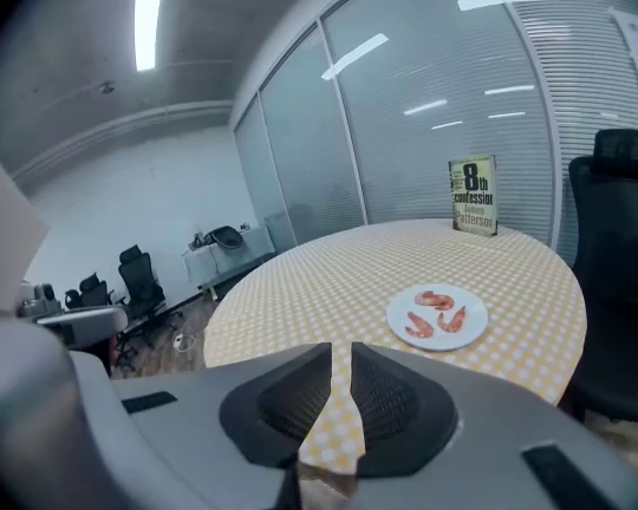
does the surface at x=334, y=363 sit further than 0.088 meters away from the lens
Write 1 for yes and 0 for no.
1
